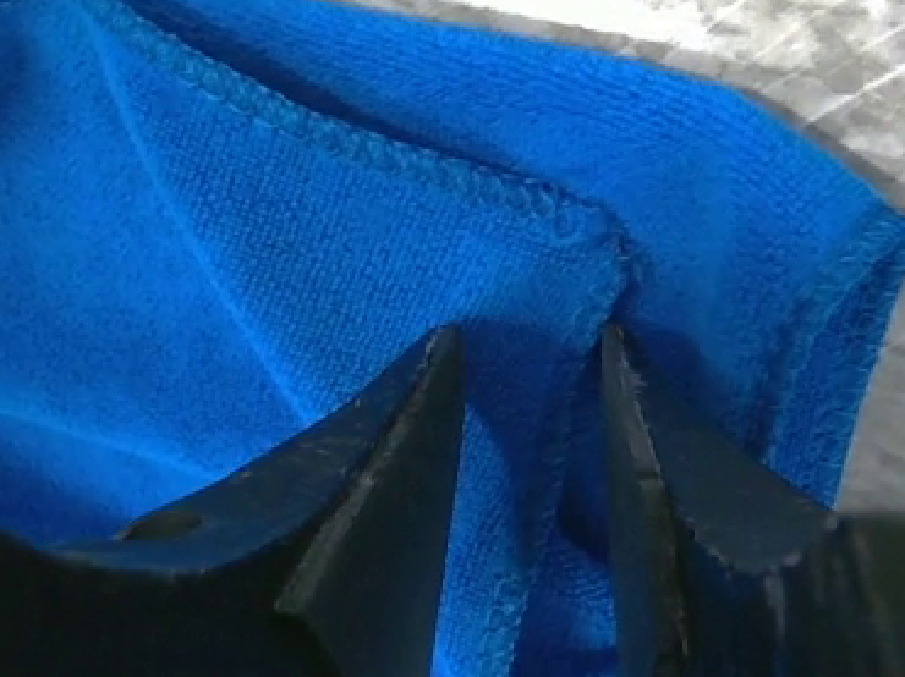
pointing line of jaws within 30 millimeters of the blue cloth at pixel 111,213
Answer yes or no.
No
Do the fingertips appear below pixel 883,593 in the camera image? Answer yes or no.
No
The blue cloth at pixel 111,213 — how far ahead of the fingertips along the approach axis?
3.0 centimeters
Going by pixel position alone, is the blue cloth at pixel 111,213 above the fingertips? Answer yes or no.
Yes
